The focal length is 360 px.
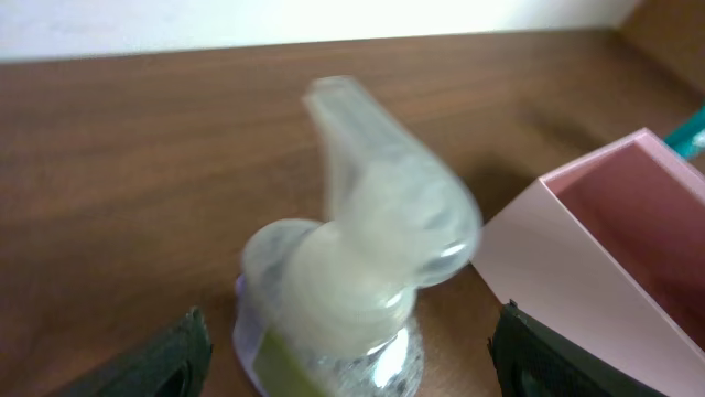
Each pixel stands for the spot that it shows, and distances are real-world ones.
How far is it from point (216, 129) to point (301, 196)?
92 millimetres

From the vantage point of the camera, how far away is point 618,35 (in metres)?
0.837

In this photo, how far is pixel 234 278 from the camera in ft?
0.743

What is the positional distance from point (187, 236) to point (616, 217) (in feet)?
1.291

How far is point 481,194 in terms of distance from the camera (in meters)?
0.347

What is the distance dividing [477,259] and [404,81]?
240 millimetres

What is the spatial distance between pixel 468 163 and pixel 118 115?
31.6 centimetres

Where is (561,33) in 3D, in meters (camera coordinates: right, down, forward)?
(0.422, -0.336, 0.718)

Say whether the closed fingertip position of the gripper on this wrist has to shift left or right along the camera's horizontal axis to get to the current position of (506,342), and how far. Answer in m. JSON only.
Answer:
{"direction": "right", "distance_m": 0.039}

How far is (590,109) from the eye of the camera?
0.542m

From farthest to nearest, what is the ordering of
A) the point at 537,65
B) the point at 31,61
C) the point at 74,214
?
the point at 537,65 > the point at 31,61 > the point at 74,214

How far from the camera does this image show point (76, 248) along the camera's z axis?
0.209m

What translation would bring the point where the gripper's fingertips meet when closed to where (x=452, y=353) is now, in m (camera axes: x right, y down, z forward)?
(0.067, 0.070, 0.144)

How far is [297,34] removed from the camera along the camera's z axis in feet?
1.308

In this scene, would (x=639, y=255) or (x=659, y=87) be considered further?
(x=659, y=87)

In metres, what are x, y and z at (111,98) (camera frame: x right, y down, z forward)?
(-0.192, -0.080, 0.281)

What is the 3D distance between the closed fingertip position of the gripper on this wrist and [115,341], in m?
0.161

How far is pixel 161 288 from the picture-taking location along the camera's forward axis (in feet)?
0.689

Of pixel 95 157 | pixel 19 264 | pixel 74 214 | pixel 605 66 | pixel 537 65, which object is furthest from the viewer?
pixel 605 66

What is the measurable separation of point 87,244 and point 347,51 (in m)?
0.333

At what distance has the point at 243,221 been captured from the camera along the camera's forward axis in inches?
9.95

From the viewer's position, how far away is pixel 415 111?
39.5cm

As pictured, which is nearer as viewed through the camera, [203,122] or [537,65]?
[203,122]

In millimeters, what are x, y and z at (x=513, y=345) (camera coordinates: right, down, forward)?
(38, 35, 84)

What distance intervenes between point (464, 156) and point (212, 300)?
27.8cm

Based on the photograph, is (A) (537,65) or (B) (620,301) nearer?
(B) (620,301)

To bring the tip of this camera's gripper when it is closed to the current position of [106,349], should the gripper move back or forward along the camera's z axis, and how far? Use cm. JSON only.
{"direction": "forward", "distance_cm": 8.9}
